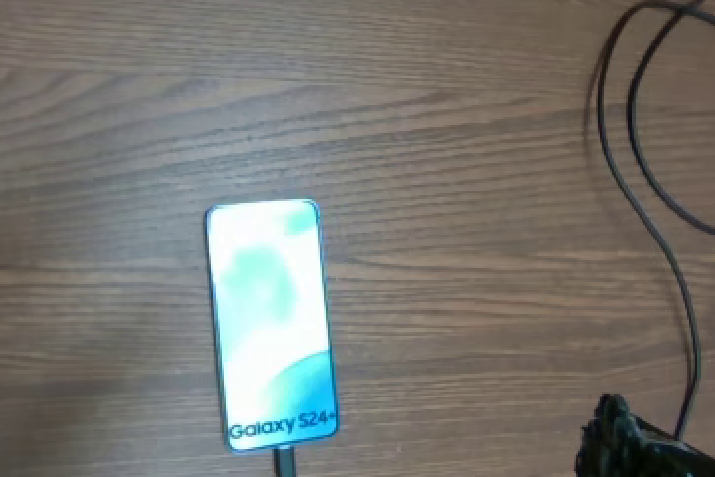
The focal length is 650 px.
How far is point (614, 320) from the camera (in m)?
0.502
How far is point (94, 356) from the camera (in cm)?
39.8
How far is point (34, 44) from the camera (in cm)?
40.4
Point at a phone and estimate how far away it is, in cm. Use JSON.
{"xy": [265, 237], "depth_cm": 42.4}
